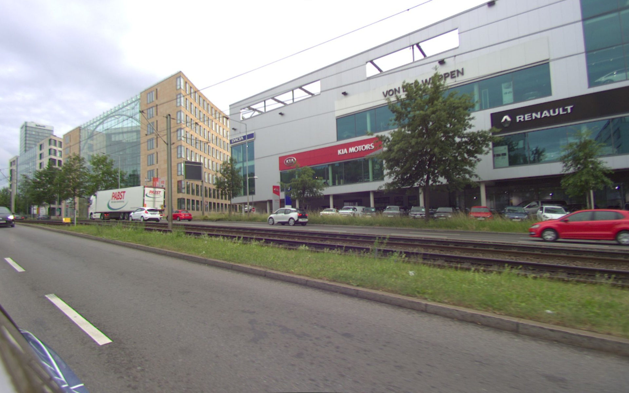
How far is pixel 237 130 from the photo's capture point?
55.0m

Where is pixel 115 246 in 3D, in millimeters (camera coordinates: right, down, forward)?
(-6932, 1774, 11653)

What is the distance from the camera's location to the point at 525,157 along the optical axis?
29013 millimetres

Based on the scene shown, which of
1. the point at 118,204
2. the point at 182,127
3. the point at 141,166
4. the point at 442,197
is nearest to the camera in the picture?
the point at 118,204

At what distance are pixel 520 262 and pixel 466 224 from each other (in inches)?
617

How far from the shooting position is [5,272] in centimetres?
738

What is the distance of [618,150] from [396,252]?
26728 mm

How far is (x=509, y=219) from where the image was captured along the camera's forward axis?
21.4 metres

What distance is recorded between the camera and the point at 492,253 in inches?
382

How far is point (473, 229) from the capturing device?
21841 millimetres

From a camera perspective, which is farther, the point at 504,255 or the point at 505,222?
the point at 505,222

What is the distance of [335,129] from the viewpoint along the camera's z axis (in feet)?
139

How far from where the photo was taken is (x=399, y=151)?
74.9ft

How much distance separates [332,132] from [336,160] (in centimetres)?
375

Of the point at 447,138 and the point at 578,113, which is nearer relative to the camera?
the point at 447,138

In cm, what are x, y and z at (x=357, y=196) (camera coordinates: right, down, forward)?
(724, 9, 4900)

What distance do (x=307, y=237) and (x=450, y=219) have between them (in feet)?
45.7

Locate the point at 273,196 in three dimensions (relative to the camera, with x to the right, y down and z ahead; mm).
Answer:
(-4835, 72, 43229)

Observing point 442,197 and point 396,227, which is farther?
point 442,197

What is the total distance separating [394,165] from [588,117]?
1640 cm

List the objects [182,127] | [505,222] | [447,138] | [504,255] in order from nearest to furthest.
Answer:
[504,255]
[505,222]
[447,138]
[182,127]

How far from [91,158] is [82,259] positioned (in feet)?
202

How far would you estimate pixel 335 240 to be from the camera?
13.7 meters
